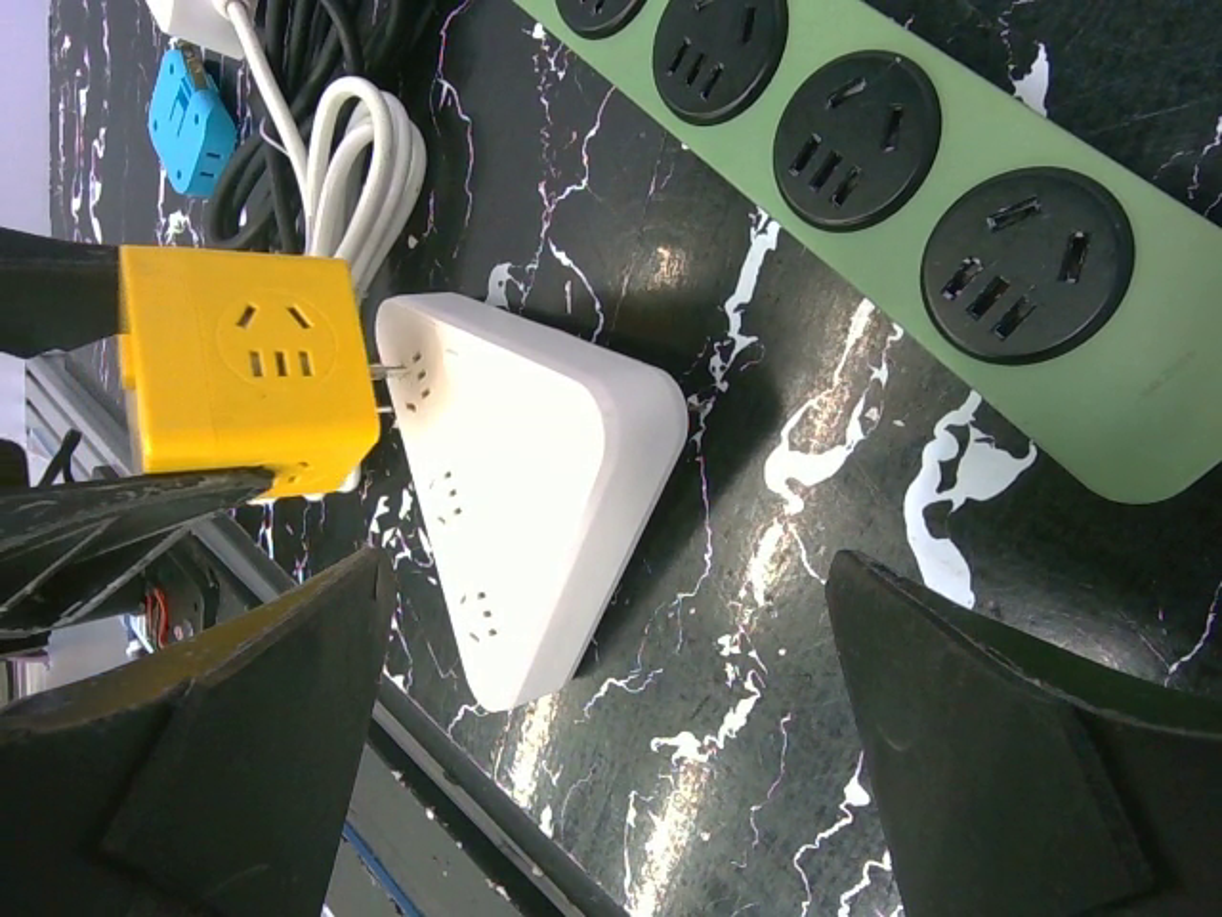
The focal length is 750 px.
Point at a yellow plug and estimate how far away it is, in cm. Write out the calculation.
Location: (243, 362)
Endpoints: (250, 255), (250, 465)
Size in the image = 465 - 255 = 210 px
Actual size: about 6.0 cm
Distance from the camera = focal length * actual size / size in the image = 750 * 6.0 / 210 = 21.4 cm
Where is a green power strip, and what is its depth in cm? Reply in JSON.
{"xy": [1121, 409], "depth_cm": 13.4}
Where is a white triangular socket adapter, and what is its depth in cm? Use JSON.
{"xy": [545, 438], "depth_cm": 20.3}
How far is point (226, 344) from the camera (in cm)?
19.8
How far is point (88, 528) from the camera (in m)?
0.194
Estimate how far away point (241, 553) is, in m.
0.440
